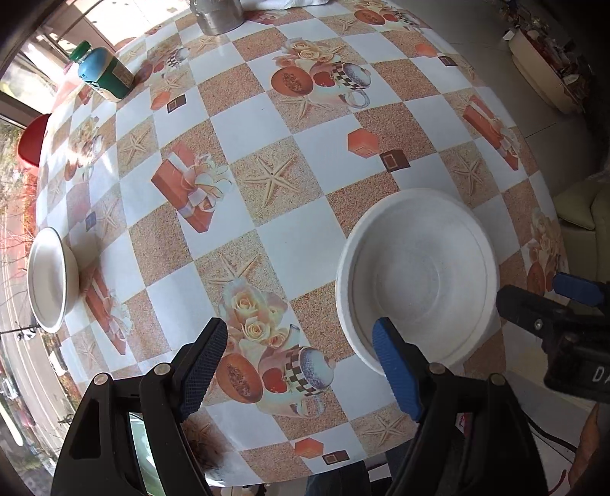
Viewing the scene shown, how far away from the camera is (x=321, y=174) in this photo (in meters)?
0.182

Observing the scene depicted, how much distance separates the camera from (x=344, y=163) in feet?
0.594

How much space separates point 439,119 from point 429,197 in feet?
0.423

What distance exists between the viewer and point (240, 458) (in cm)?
17.7

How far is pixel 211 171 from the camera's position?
0.186m

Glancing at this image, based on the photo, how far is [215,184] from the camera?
18.6cm

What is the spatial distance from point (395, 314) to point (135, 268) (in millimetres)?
236

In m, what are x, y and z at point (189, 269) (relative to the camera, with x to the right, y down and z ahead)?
(-0.094, 0.008, 0.185)

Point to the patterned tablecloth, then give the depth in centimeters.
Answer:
(266, 237), 18.2 centimeters

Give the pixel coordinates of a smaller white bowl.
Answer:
(50, 278)

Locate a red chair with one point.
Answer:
(32,143)

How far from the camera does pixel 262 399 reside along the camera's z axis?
0.588 ft

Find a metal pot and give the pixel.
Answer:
(219, 15)

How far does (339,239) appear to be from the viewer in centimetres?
18.0

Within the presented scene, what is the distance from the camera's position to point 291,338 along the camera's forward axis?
180 millimetres

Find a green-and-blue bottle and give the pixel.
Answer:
(102, 76)

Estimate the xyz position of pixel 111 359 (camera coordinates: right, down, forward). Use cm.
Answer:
(-21.6, 11.5, 18.7)

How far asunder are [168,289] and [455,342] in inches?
9.33

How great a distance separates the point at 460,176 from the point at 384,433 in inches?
10.15
